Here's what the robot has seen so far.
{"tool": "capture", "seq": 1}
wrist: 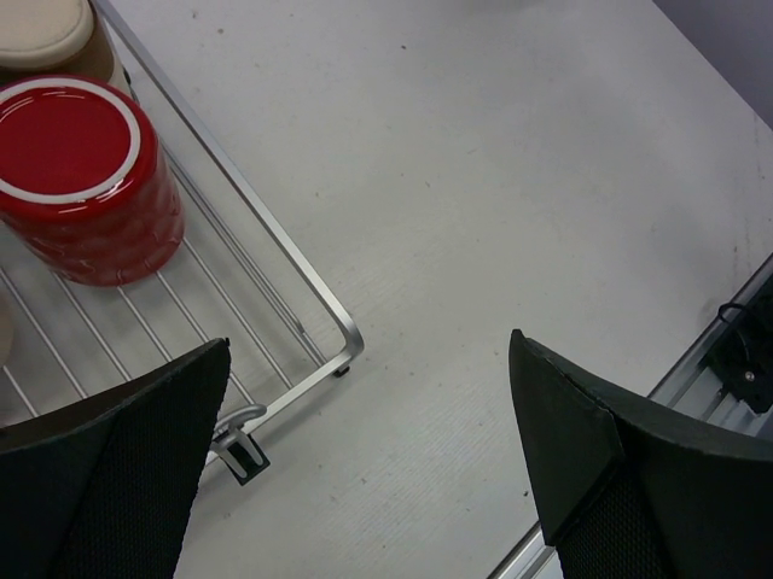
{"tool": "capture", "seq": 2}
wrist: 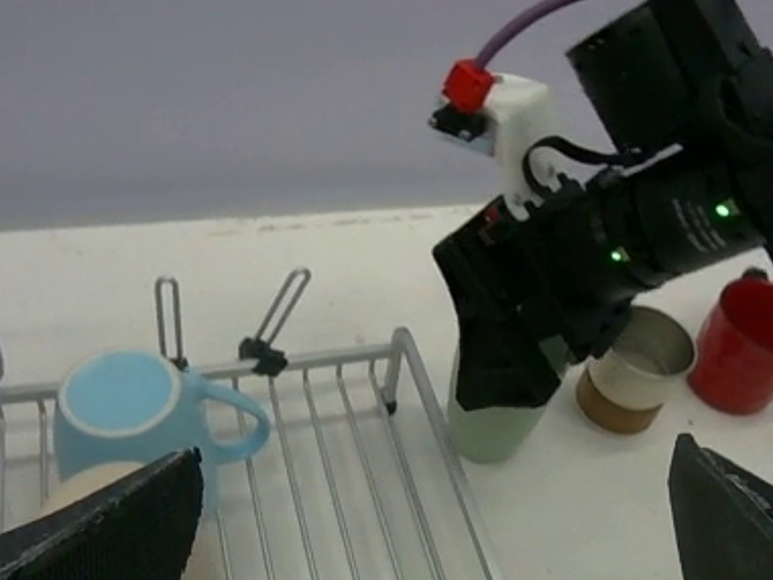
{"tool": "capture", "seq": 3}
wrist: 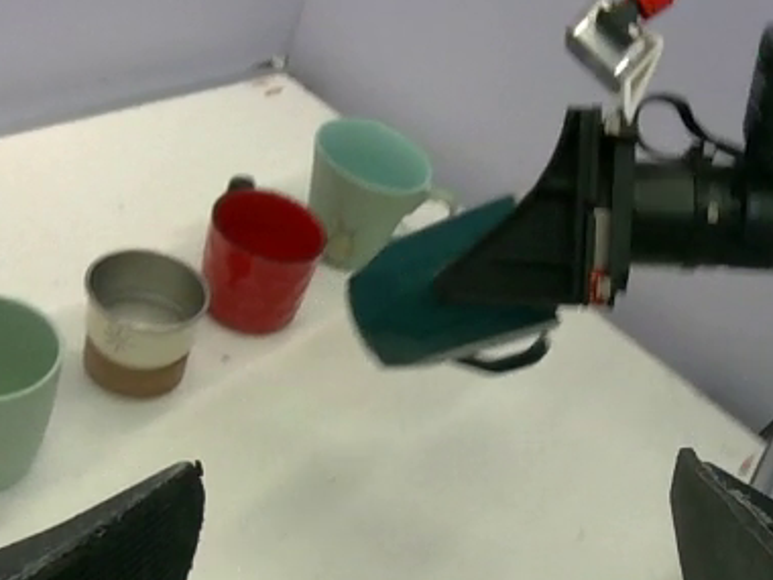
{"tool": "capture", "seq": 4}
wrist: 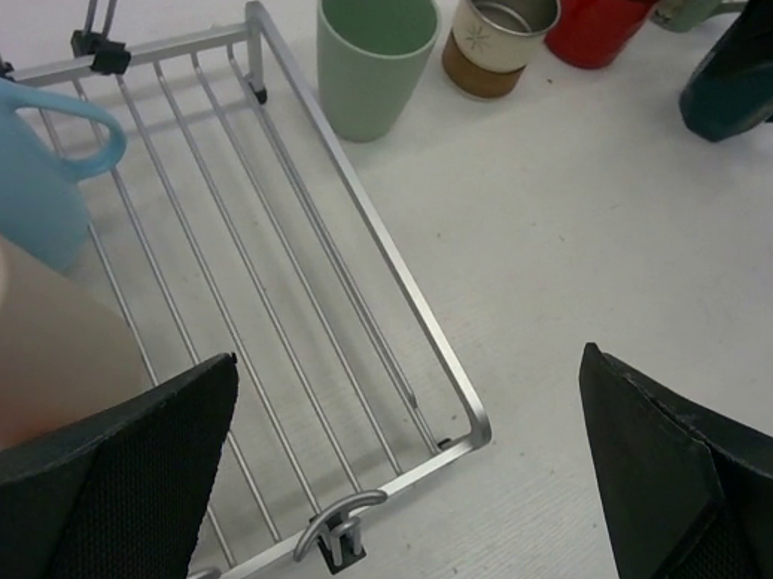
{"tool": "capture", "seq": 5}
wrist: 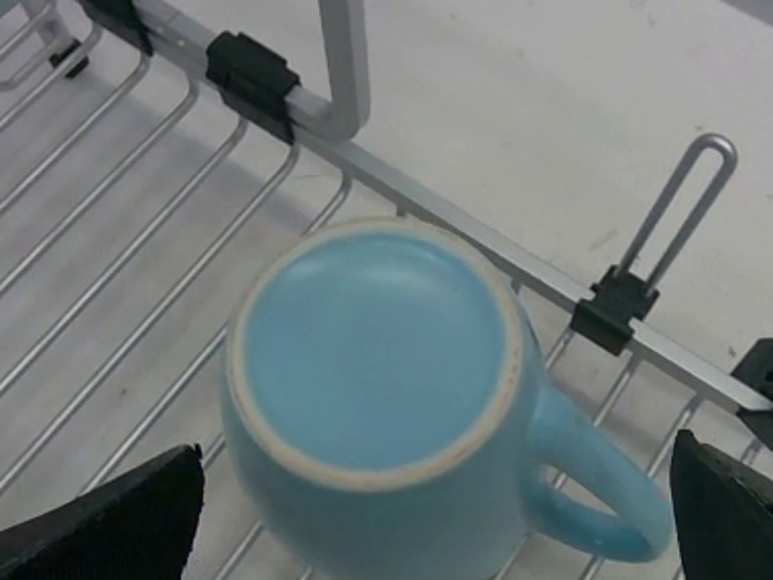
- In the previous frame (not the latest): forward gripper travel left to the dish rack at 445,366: 9cm.
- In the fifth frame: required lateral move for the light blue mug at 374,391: Left.
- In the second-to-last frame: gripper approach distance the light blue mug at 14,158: 13cm.
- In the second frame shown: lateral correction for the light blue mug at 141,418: Left.
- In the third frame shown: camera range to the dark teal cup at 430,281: 42cm.
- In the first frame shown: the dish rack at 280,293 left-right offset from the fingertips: Left: 8cm.
